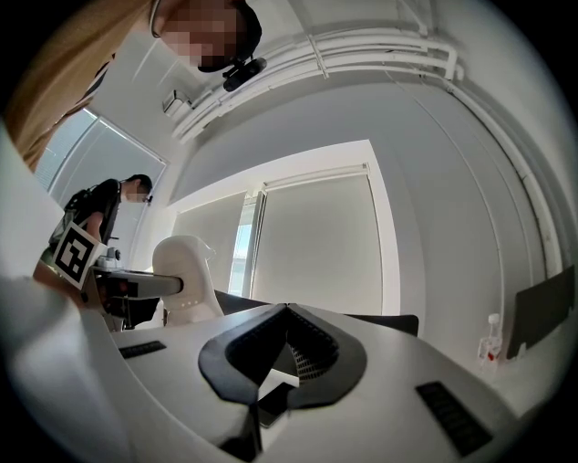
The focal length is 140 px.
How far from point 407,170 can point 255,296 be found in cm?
101.9

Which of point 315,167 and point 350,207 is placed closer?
point 350,207

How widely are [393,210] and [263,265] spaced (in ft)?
2.340

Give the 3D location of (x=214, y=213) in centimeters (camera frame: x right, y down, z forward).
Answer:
(-66.6, -16.6, 114.3)

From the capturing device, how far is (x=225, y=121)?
1.811 meters

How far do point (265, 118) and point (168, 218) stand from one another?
5.648ft

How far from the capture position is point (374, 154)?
0.558m

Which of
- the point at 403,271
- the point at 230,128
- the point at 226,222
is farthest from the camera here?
the point at 230,128

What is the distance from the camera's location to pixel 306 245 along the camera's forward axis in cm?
74.6

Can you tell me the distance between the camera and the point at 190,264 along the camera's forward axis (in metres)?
0.162

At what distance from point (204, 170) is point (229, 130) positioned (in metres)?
0.728

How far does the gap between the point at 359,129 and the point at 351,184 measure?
0.336m

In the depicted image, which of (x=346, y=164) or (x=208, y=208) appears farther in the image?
(x=208, y=208)

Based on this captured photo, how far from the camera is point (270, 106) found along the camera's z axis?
1.303 metres

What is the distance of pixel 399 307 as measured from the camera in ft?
1.102

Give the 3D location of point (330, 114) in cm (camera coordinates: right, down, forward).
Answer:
(30.1, -84.5, 80.7)

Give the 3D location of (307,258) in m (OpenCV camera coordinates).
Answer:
(0.099, 0.145, 0.719)

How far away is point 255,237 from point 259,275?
9.77 inches

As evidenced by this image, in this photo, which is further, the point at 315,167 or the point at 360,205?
the point at 315,167

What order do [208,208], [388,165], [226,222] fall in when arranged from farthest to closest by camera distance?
[208,208]
[226,222]
[388,165]

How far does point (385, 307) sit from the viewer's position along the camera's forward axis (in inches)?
19.28

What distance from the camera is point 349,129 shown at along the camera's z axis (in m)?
0.680

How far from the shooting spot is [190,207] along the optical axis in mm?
1402
